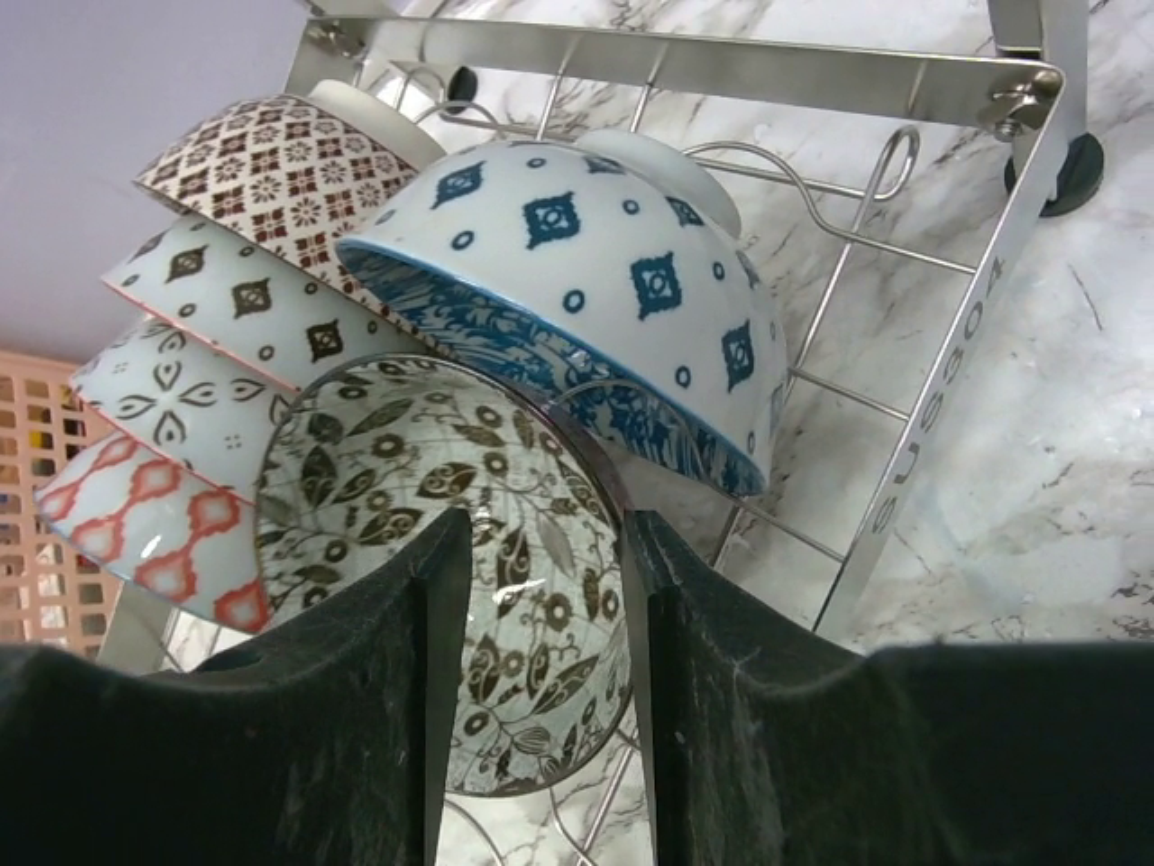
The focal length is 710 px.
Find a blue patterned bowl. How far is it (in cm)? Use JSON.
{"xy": [563, 271], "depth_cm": 12.3}
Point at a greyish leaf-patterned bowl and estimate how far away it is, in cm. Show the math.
Position in the image: (393, 441)
Opposite edges: (295, 403), (622, 710)
Size in pixels = √((622 − 295)² + (710 − 403)²) = 449 px
True size ≈ 11.3 cm
Distance from the camera = focal length × true size ÷ size in pixels = 710 × 11.3 ÷ 449 = 17.9 cm
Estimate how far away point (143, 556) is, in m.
0.206
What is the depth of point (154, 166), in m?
0.203
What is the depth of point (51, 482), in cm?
22.3
